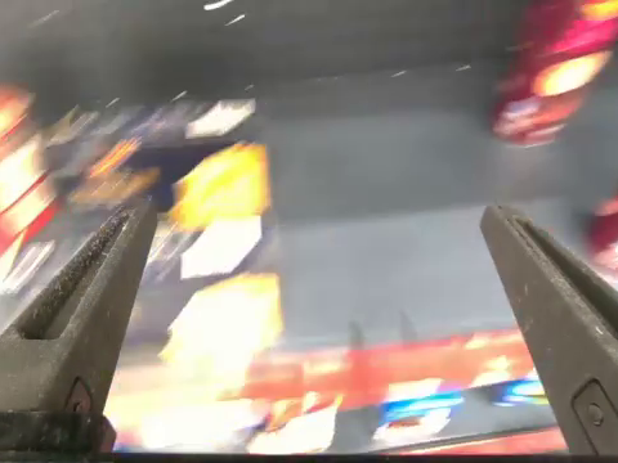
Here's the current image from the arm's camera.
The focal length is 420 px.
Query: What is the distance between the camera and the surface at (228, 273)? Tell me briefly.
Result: Estimated at 0.357 m.
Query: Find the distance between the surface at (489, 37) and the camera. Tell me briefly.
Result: Estimated at 0.514 m.
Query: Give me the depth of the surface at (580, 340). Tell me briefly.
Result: It's about 0.083 m away.
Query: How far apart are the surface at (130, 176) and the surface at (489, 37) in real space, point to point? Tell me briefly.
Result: roughly 0.444 m
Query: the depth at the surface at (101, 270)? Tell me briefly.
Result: I'd say 0.089 m.
